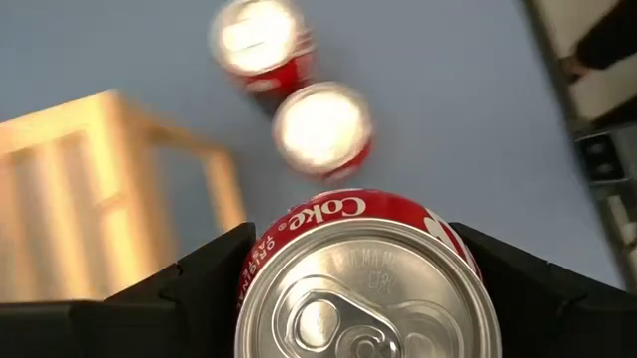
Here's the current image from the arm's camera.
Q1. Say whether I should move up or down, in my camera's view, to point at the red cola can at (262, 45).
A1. up

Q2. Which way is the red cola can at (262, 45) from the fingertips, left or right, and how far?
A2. 1.9 inches left

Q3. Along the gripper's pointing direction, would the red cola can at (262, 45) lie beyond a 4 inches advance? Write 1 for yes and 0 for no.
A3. 1

